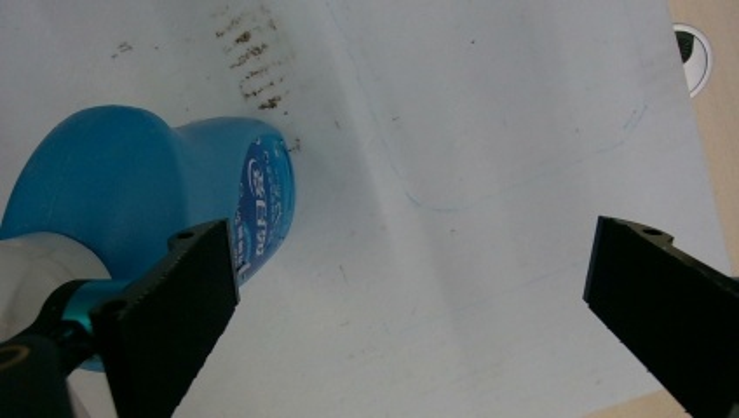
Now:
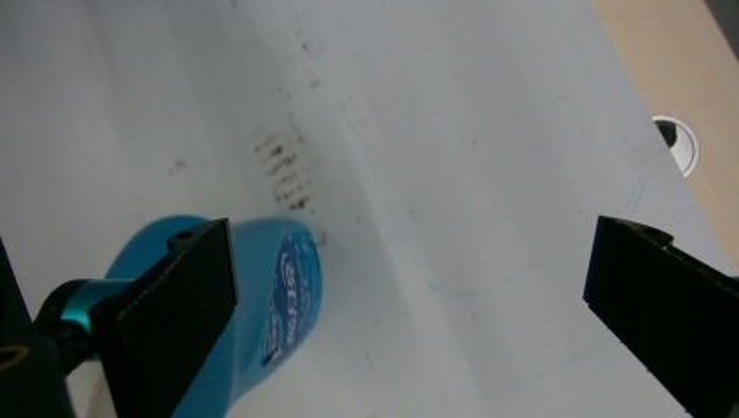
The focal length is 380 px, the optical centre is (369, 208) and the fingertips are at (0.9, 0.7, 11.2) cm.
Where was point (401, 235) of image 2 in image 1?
[383, 145]
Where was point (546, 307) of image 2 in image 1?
[527, 227]
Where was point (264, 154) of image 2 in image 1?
[227, 40]
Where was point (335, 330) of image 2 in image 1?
[308, 242]
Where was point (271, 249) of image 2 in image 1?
[236, 154]
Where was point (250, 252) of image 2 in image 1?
[211, 157]
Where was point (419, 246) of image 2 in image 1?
[401, 157]
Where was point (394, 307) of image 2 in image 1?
[371, 220]
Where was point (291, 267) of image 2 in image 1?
[260, 174]
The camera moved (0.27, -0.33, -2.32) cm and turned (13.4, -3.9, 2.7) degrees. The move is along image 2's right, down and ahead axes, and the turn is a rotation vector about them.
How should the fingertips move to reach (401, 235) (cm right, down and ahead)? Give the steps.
Match in image 1: (383, 145)
Lens distortion: small
Without the rotation = (383, 145) rotated by (-13.4, 3.9, -2.7) degrees = (408, 233)
Parallax in x = 408 - 401 = 7 px, too small to triangulate
Estimated depth: about 28.7 cm
Right of the camera = (x - centre x) * depth / focal length = (401 - 369) * 28.7 / 380 = 2.4 cm
Down from the camera = (y - centre y) * depth / focal length = (235 - 208) * 28.7 / 380 = 2.0 cm
From the fingertips = (right, down, depth) - fingertips = (2.4, 2.0, 28.7) - (0.9, 0.7, 11.2) = (1.5, 1.3, 17.5) cm
Would closing now pinch that exact spot? no
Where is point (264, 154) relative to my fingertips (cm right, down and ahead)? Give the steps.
Match in image 1: (227, 40)
Lens distortion: small
Without the rotation = (227, 40) rotated by (-13.4, 3.9, -2.7) degrees = (259, 146)
Parallax in y = 146 - 154 = -8 px, too small to triangulate
Estimated depth: about 29.8 cm
Right of the camera = (x - centre x) * depth / focal length = (264 - 369) * 29.8 / 380 = -8.2 cm
Down from the camera = (y - centre y) * depth / focal length = (154 - 208) * 29.8 / 380 = -4.2 cm
From the fingertips = (right, down, depth) - fingertips = (-8.2, -4.2, 29.8) - (0.9, 0.7, 11.2) = (-9.1, -4.9, 18.6) cm
Would closing now pinch that exact spot? no
